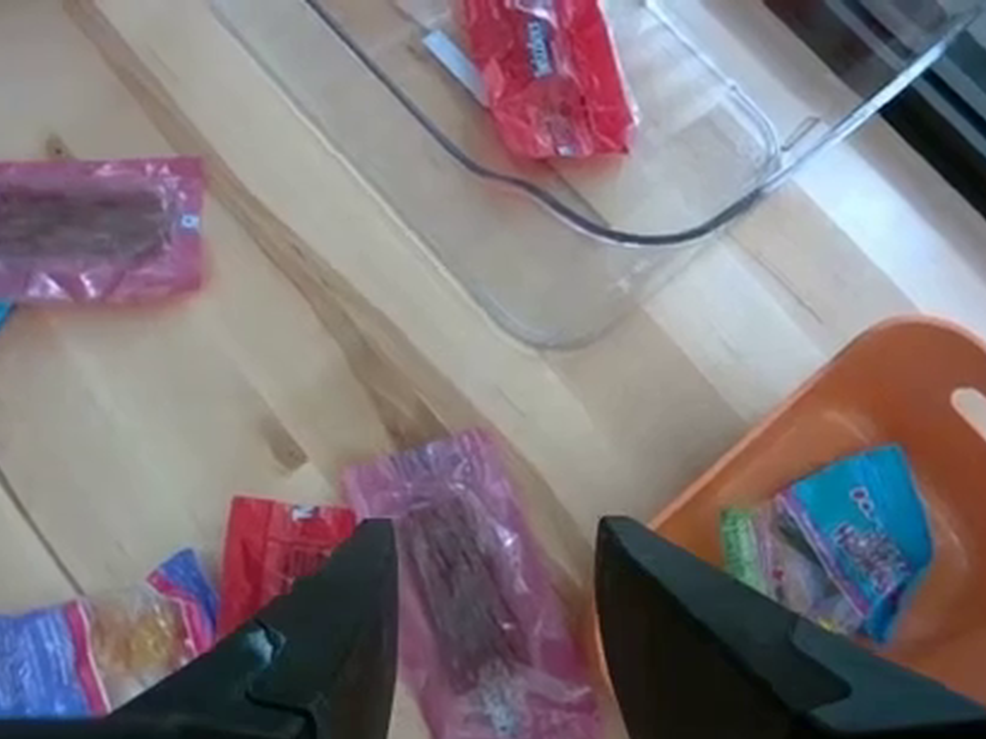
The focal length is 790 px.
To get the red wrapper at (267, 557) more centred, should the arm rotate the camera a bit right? no
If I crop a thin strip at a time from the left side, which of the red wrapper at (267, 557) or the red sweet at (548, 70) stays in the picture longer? the red sweet
